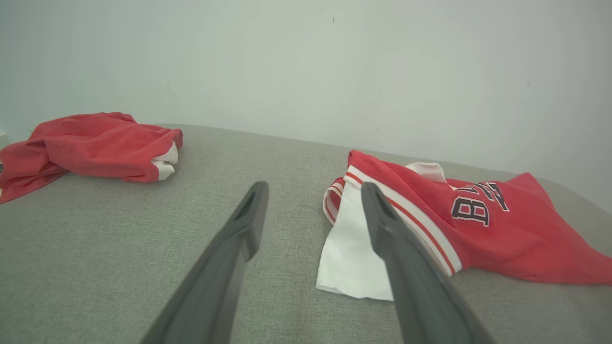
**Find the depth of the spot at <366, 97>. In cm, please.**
63.6 cm.

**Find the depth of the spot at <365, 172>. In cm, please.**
22.0 cm.

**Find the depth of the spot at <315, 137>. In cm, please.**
68.6 cm.

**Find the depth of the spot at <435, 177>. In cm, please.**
23.5 cm.

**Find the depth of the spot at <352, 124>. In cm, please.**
67.2 cm.

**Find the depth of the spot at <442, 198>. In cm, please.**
22.0 cm.

